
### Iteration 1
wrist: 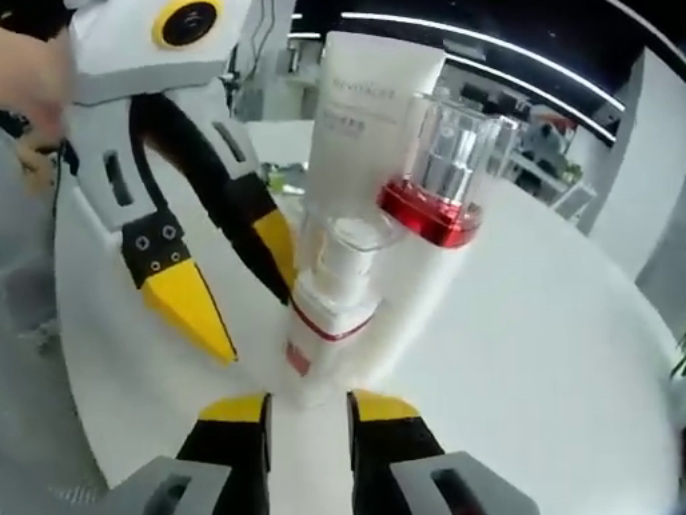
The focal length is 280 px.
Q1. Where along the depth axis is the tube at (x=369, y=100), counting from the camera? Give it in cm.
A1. The camera is 11.1 centimeters from the tube at (x=369, y=100).

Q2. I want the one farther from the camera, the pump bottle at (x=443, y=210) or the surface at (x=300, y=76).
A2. The surface at (x=300, y=76) is further away.

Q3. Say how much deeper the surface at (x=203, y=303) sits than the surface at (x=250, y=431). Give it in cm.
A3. That's about 2.5 centimeters.


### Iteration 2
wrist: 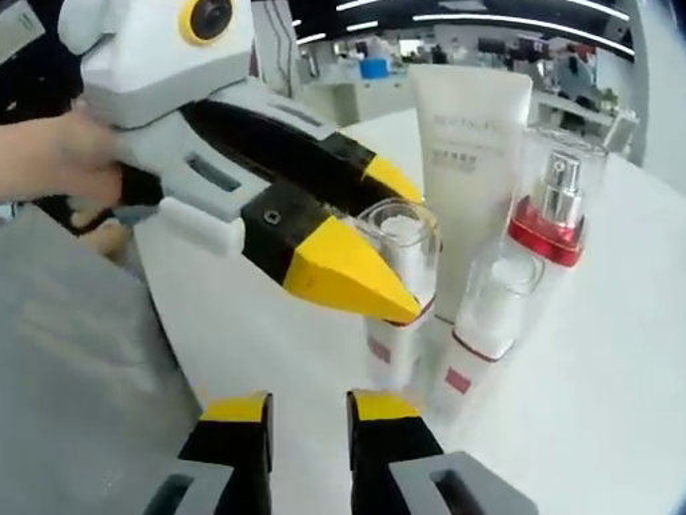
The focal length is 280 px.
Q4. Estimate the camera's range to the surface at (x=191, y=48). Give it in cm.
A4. 7.6 centimeters or so.

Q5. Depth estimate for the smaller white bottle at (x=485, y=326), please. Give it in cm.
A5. Estimated at 10.3 centimeters.


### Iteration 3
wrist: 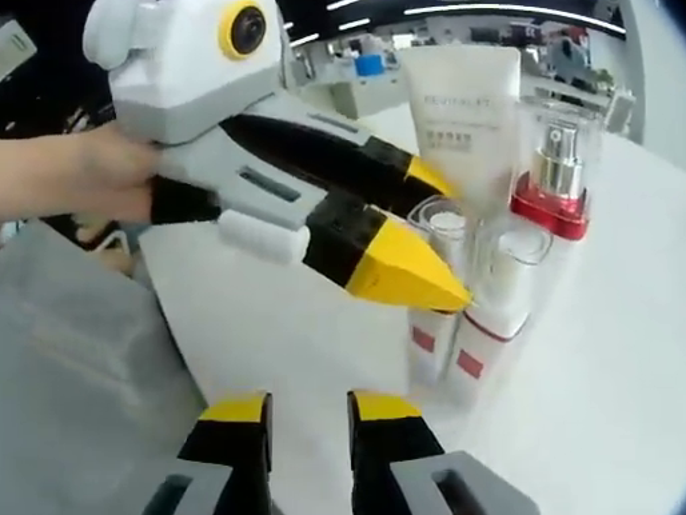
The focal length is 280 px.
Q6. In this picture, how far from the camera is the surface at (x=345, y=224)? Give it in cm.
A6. It's 9.4 centimeters away.


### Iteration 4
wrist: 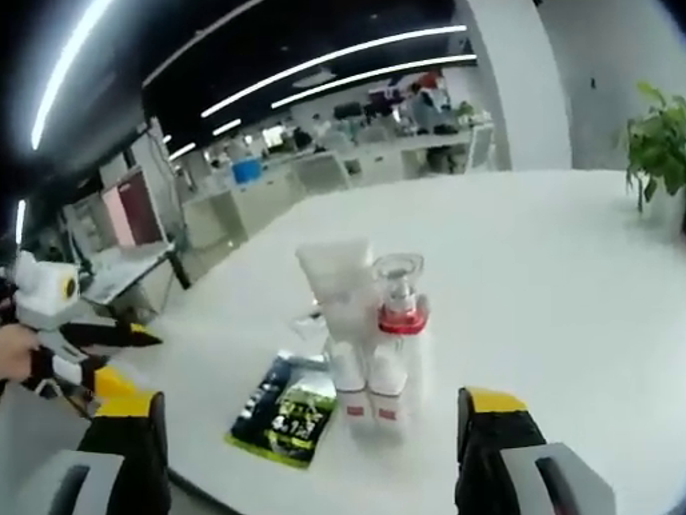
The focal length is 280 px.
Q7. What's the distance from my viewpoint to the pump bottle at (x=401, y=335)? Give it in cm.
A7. Looks like 20.2 centimeters.

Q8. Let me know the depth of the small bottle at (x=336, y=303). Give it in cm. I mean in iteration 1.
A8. 9.8 centimeters, roughly.

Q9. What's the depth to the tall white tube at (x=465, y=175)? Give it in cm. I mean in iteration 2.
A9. Roughly 12.6 centimeters.

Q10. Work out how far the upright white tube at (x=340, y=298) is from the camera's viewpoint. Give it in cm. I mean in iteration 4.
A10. Roughly 23.0 centimeters.

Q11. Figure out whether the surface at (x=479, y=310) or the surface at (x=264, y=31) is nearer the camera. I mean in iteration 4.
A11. The surface at (x=479, y=310) sits closer.

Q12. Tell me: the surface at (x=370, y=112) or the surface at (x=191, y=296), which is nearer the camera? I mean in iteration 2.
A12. Closer: the surface at (x=191, y=296)

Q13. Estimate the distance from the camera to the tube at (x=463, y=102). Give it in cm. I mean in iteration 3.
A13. The depth is 10.6 centimeters.

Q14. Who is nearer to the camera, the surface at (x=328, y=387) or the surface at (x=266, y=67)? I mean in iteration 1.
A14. The surface at (x=328, y=387) is closer.

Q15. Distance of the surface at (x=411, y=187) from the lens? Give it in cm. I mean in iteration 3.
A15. I'd say 12.6 centimeters.

